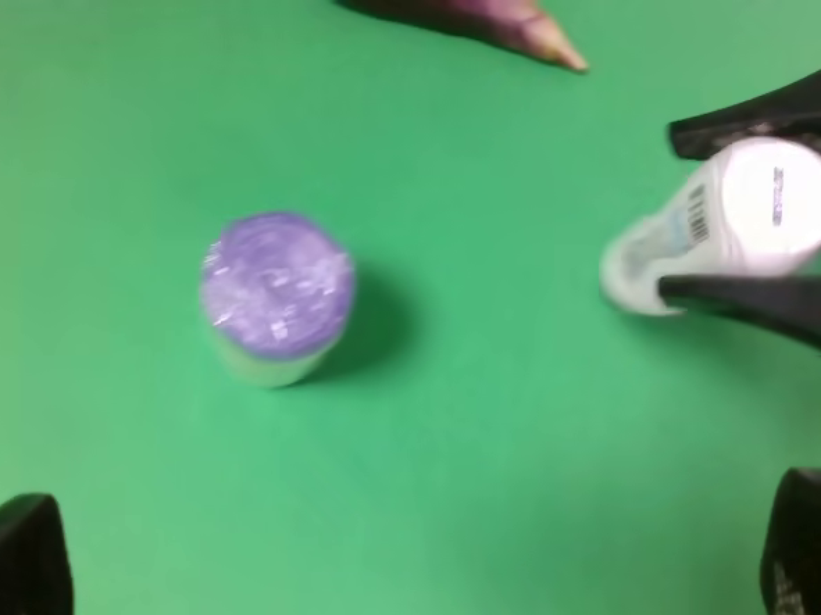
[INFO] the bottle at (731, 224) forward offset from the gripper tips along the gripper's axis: 0.182 metres.
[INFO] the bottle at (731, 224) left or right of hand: Right.
